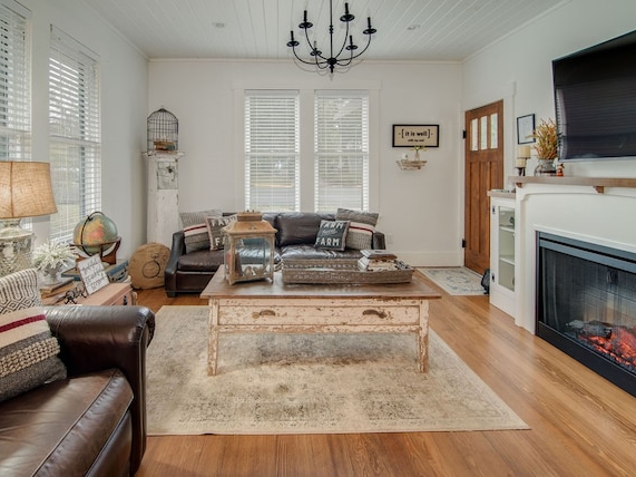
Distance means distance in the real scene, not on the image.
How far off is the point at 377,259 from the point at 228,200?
3.28m

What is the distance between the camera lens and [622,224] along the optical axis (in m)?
2.52

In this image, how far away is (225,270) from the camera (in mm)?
2698

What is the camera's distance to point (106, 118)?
13.4 ft

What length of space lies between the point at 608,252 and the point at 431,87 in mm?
3651

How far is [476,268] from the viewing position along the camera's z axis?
5.47m

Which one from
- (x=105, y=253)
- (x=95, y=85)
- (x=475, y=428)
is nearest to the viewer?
(x=475, y=428)

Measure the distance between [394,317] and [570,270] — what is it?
1.43 m

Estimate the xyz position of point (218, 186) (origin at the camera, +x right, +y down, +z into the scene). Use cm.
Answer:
(-130, -68, 552)

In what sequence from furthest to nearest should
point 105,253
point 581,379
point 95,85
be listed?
point 95,85
point 105,253
point 581,379

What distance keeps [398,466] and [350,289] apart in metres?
1.04

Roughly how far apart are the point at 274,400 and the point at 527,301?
2255mm

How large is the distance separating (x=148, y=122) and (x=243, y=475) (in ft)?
15.4

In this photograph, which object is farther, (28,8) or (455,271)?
(455,271)

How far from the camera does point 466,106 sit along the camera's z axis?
552 centimetres

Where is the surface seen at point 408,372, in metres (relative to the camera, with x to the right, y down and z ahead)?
(0.55, 0.82, 2.60)

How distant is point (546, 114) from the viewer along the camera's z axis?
12.8ft

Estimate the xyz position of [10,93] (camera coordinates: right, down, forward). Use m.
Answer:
(-1.99, -0.94, 2.69)

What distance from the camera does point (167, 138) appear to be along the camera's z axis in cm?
528

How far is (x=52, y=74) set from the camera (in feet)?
10.5

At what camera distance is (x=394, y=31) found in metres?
4.46

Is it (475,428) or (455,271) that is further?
(455,271)
